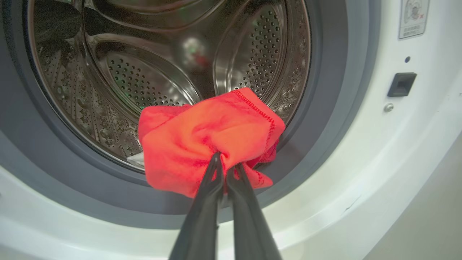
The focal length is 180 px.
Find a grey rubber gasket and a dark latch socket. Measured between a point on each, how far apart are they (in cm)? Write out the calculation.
Grey rubber gasket: pixel (325, 119), depth ≈ 14.8 cm
Dark latch socket: pixel (401, 83), depth ≈ 13.5 cm
Gap in the image plane ≈ 6.4 cm
Depth gap = 14.8 - 13.5 = 1.3 cm
Straight-line distance = √(gap in the image plane² + depth gap²) = √(6.4² + 1.3²) = 6.5 cm
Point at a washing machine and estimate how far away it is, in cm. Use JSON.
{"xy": [361, 163], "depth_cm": 17.8}
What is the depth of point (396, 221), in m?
0.225
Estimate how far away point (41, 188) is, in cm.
15.2
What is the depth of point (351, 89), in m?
0.131
